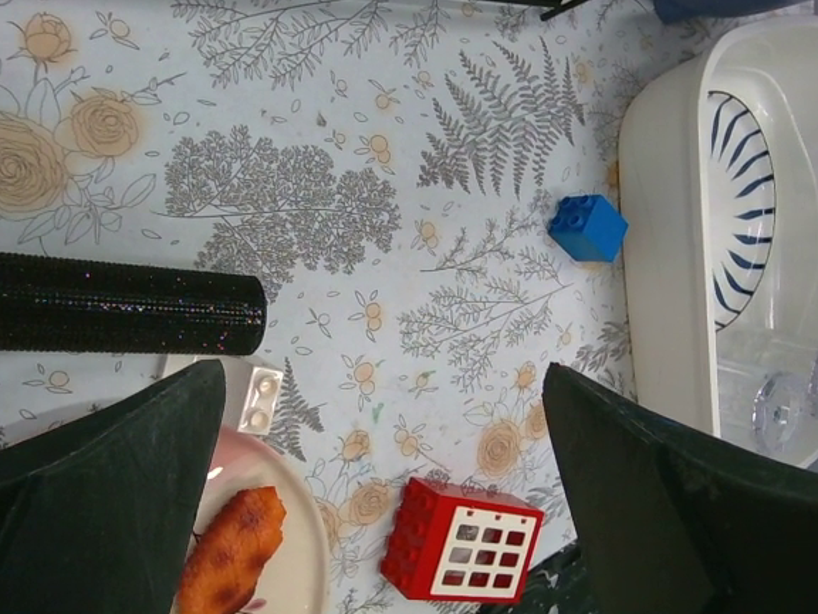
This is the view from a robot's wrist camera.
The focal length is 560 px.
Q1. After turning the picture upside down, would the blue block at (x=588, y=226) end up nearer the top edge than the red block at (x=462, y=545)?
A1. no

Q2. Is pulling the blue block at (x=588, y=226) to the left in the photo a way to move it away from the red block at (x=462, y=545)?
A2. no

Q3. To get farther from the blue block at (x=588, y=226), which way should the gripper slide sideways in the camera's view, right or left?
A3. left

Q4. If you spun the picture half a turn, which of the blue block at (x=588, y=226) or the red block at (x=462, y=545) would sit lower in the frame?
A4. the blue block

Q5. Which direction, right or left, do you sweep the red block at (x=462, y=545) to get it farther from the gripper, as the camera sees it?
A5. right

